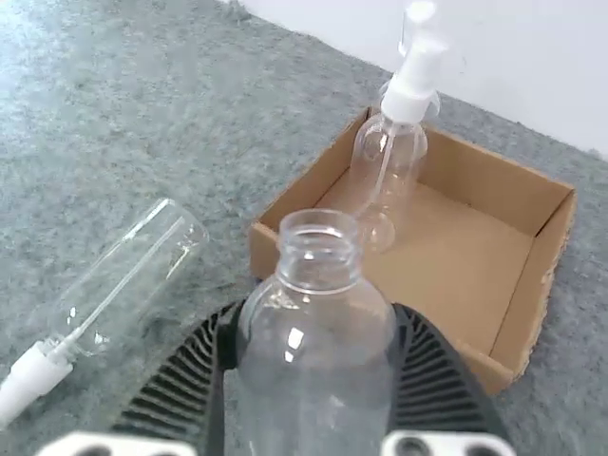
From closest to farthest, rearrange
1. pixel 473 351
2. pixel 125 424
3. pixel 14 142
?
pixel 125 424
pixel 473 351
pixel 14 142

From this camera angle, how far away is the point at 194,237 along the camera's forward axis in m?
0.29

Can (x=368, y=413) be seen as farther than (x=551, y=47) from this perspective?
No

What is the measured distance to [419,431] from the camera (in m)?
0.08

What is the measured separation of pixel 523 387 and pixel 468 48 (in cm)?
30.4

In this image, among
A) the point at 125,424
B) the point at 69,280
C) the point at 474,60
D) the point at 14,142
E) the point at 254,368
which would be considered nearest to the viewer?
the point at 125,424

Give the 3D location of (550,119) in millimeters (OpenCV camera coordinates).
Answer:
(222, -102, 402)

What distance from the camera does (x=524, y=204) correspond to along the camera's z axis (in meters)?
0.31

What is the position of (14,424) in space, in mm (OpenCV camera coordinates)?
(-153, 100, 218)

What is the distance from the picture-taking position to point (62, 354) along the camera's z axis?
0.23 m

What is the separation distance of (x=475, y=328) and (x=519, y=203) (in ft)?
0.33

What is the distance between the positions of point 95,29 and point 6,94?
12.3 centimetres

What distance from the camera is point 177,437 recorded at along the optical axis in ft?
0.26

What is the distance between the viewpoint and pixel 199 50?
435mm

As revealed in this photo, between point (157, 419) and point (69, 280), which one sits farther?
point (69, 280)

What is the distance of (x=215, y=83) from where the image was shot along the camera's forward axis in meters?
0.41

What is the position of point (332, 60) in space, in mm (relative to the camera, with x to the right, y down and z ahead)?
(21, -178, 454)

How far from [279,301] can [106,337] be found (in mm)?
184

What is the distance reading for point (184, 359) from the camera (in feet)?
0.33

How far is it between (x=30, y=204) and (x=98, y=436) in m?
0.28

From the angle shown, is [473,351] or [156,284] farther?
[156,284]

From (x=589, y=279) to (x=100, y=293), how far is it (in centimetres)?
32.1

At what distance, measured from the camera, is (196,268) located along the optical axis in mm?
280
